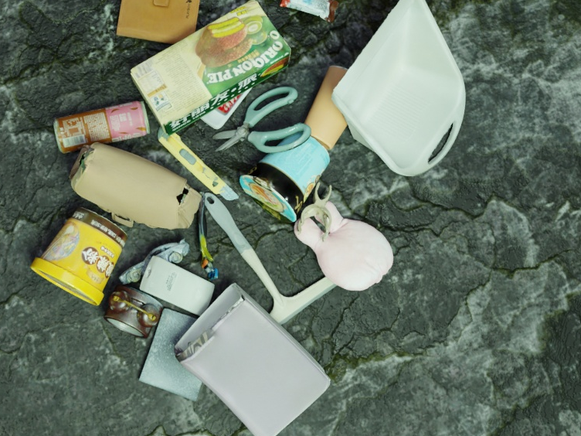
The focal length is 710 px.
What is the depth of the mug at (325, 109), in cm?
116.9
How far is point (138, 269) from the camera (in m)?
1.096
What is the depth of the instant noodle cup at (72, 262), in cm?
108.1
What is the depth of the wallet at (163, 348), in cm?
111.5
